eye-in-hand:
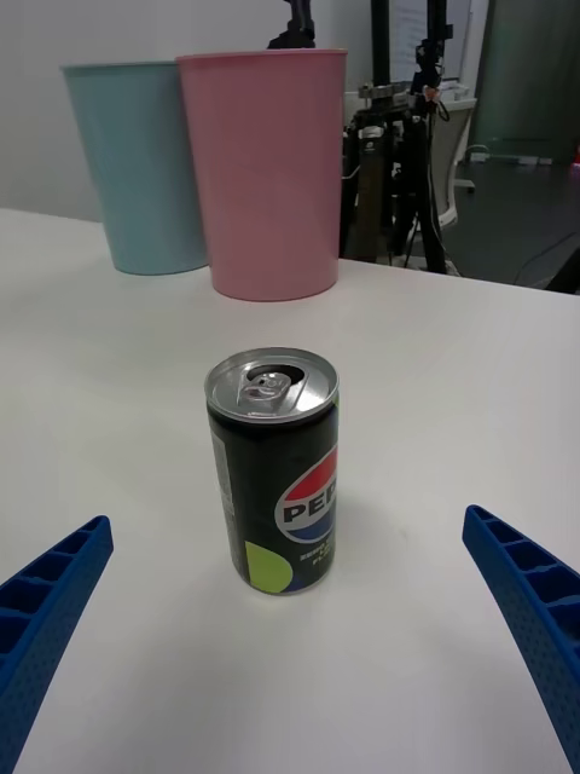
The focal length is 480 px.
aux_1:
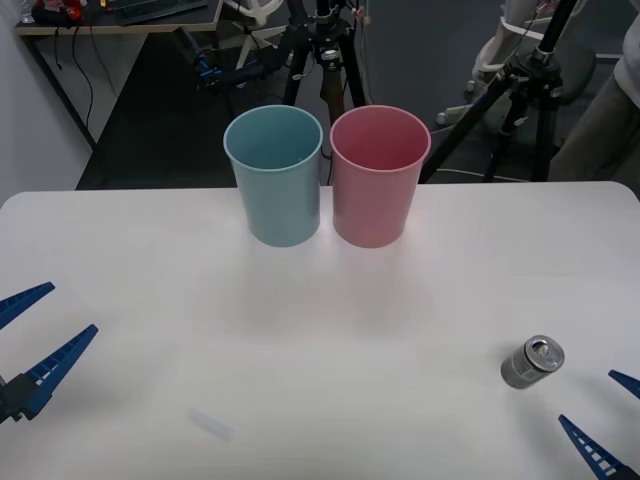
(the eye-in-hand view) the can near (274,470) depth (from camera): 17.3 centimetres.
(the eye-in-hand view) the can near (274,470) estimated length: 11.2 centimetres.
